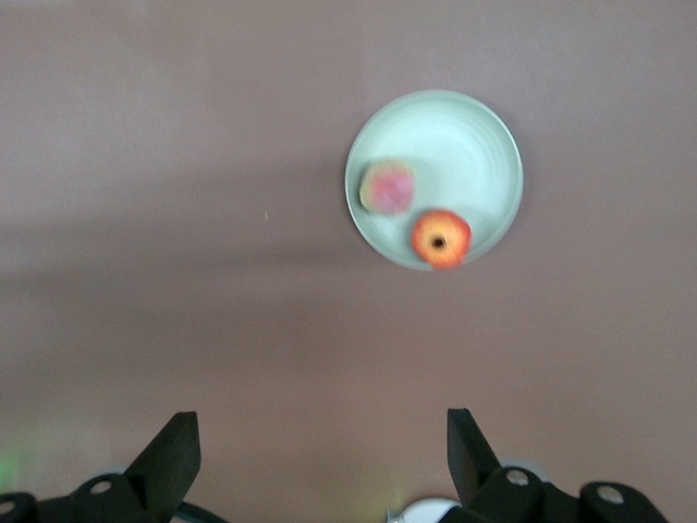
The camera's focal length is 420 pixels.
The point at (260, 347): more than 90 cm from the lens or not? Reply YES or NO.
NO
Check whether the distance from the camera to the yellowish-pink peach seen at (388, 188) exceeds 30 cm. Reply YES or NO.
YES
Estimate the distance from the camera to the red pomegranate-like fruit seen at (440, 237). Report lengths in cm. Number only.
55.2
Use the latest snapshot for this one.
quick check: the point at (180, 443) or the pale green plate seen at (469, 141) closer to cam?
point at (180, 443)
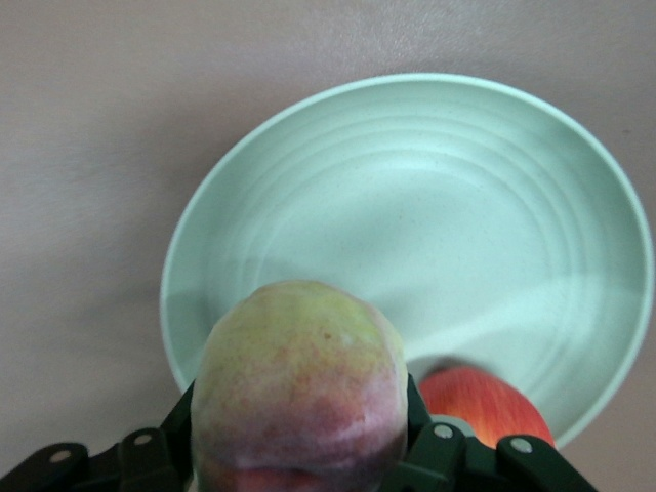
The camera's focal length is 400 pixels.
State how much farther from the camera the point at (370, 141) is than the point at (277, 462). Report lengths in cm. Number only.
8.9
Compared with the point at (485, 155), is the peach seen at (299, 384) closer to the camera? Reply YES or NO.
YES
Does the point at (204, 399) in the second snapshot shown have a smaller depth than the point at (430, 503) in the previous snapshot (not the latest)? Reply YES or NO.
YES
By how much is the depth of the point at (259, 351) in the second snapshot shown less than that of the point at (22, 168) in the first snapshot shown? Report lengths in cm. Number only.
51.9
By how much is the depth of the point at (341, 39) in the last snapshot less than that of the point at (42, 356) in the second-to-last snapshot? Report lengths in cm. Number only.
56.2
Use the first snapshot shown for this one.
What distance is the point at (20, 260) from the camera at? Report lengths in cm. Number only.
68.1
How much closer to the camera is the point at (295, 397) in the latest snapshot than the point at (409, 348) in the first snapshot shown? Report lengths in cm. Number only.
54.3
